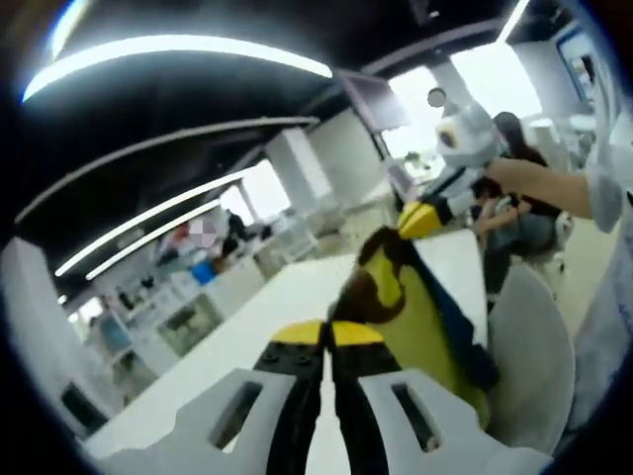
depth to point (236,302) (meters): 2.3
point (186,261) farther than point (196,232) by (meters): 0.8
farthest of point (189,230) and point (261,117): point (189,230)
point (165,265) or point (230,286) in front: point (230,286)
point (189,230)–point (196,232) distance (meters): 2.5
